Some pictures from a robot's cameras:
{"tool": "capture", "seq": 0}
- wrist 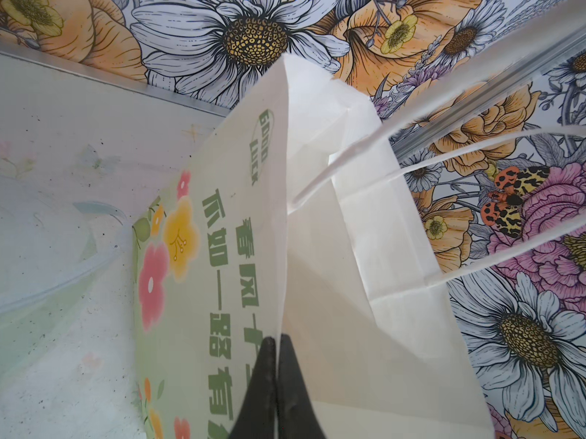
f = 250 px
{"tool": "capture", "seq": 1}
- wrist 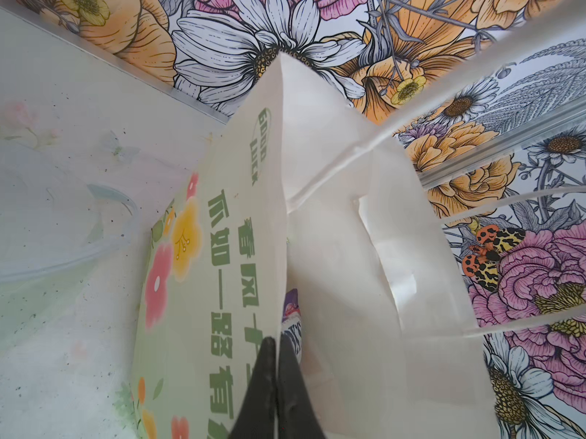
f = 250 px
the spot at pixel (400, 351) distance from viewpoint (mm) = 198
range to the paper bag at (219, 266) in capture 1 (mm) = 124
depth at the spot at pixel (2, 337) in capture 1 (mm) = 192
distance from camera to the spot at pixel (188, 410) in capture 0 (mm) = 143
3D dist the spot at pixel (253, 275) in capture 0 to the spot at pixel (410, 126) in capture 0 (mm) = 765
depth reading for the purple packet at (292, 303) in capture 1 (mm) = 249
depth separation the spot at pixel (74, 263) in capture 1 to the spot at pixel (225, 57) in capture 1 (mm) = 150
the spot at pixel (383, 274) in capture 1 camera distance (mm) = 212
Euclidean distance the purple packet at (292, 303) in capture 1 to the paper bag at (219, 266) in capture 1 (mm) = 142
